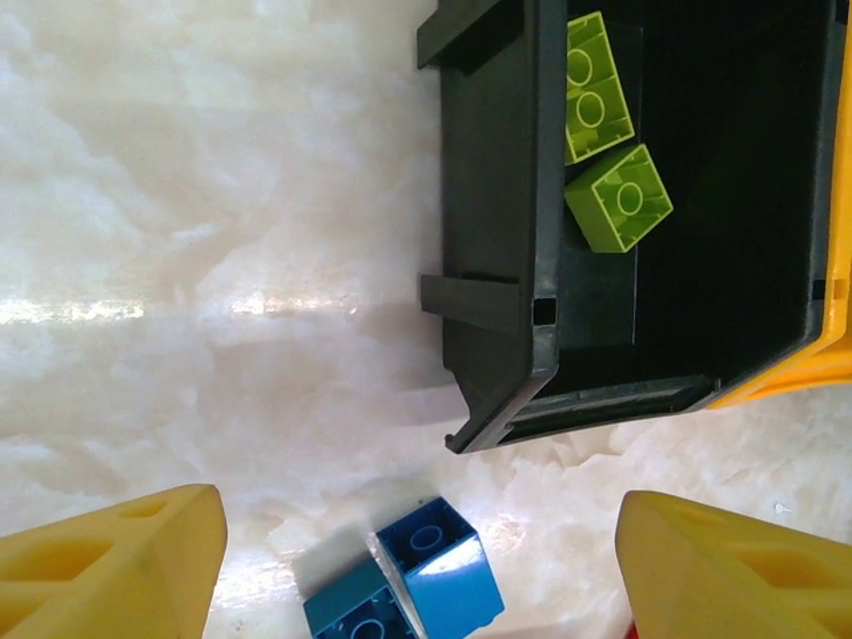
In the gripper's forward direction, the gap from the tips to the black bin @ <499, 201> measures 0.09 m.
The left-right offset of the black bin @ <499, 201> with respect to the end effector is 0.02 m right.
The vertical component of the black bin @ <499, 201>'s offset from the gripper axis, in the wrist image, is 0.04 m up.
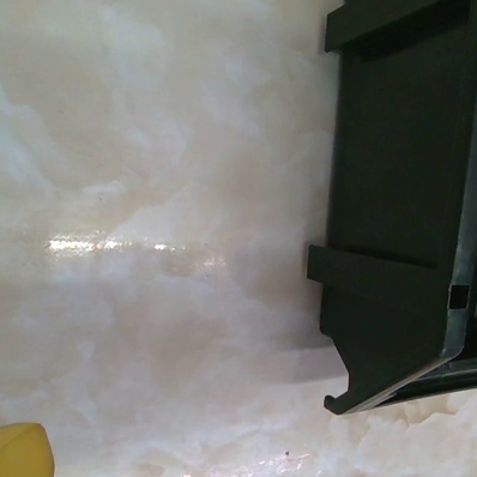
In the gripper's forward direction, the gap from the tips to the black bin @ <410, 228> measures 0.07 m.
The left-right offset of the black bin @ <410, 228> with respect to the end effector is 0.04 m right.
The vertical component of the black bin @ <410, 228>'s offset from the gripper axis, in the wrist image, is 0.02 m up.
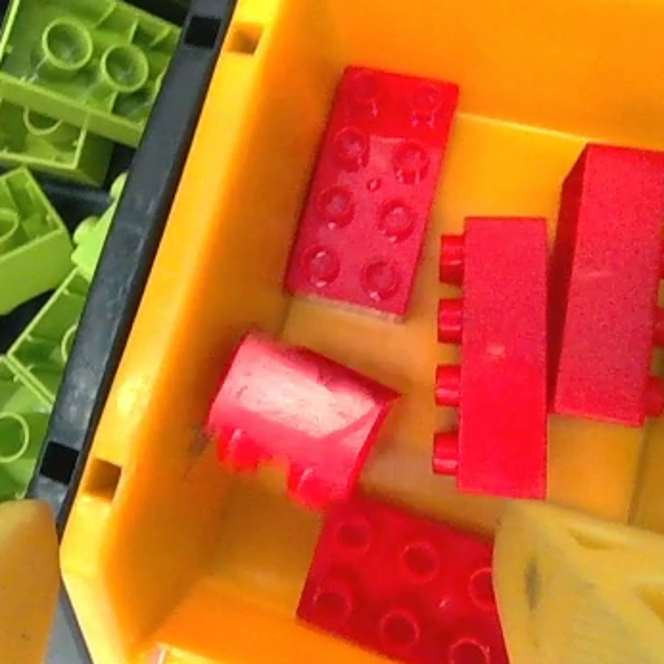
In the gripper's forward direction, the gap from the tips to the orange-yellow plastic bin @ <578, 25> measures 0.09 m.
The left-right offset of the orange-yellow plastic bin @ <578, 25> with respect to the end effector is 0.06 m right.
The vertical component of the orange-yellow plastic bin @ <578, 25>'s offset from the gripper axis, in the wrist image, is 0.05 m up.
